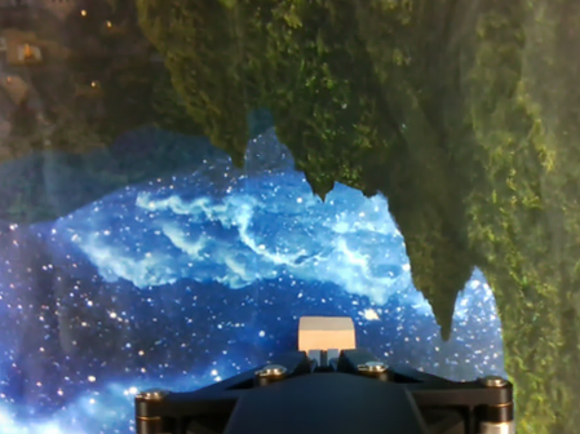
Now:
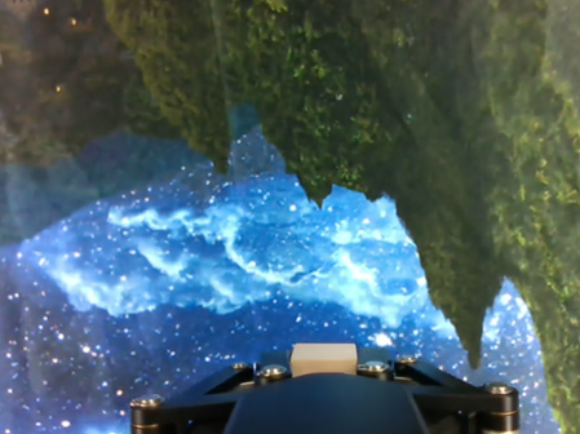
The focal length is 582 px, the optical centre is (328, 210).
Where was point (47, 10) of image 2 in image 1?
[84, 12]
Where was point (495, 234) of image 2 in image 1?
[469, 230]
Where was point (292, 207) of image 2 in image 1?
[299, 199]
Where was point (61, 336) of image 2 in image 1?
[90, 303]
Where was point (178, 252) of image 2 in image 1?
[198, 234]
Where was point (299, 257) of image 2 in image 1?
[302, 243]
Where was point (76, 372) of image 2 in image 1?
[103, 335]
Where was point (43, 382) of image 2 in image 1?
[72, 343]
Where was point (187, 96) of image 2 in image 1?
[211, 97]
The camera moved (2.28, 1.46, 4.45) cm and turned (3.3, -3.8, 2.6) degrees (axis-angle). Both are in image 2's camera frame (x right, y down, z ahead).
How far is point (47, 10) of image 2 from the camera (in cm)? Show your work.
Match in image 1: (84, 12)
Lens distortion: small
Without the rotation = (84, 12) rotated by (-3.3, 3.8, -2.6) degrees = (124, 63)
Disparity in x = 124 - 47 = 77 px
Pixels from centre = 124 - 328 = -204 px
Depth = (focal length × move right - pixels from centre × move ahead) / disparity = (582 × 2.28 - (-204) × 4.45) / 77 = (1326.96 - (-907.8)) / 77 = 2234.76 / 77 = 29.0 cm
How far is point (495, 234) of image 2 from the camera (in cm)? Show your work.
Match in image 1: (469, 230)
Lens distortion: small
Without the rotation = (469, 230) rotated by (-3.3, 3.8, -2.6) degrees = (513, 257)
Disparity in y = 257 - 234 = 23 px
Pixels from centre = 257 - 210 = 47 px
Depth = (focal length × move down - pixels from centre × move ahead) / disparity = (582 × 1.46 - 47 × 4.45) / 23 = (849.72 - 209.15) / 23 = 640.57 / 23 = 27.9 cm
